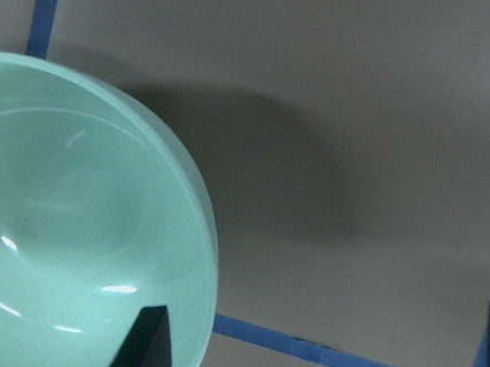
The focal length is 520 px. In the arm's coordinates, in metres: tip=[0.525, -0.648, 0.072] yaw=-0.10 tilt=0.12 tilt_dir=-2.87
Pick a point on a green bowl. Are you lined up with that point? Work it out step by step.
Green bowl: pixel (47, 226)
Going straight down, the gripper lands at: (330, 239)
Gap right in the image ≈ -0.123 m
Gap up in the image ≈ 0.005 m
Image right, in the arm's axes = (cos(yaw), sin(yaw)) = (cos(-0.10), sin(-0.10)) = (0.995, -0.100)
Image up, in the arm's axes = (-sin(yaw), cos(yaw)) = (0.100, 0.995)
Move = gap right × image right + gap up × image up = -0.123 × (0.995, -0.100) + 0.005 × (0.100, 0.995) = (-0.122, 0.017) m
Goal = tip + move = (0.525, -0.648) + (-0.122, 0.017) = (0.403, -0.631) m
Distance to move = √((-0.122)² + 0.017²) = 0.123 m
Lined up (within 0.02 m)? 0.123 ≥ 0.02, so no
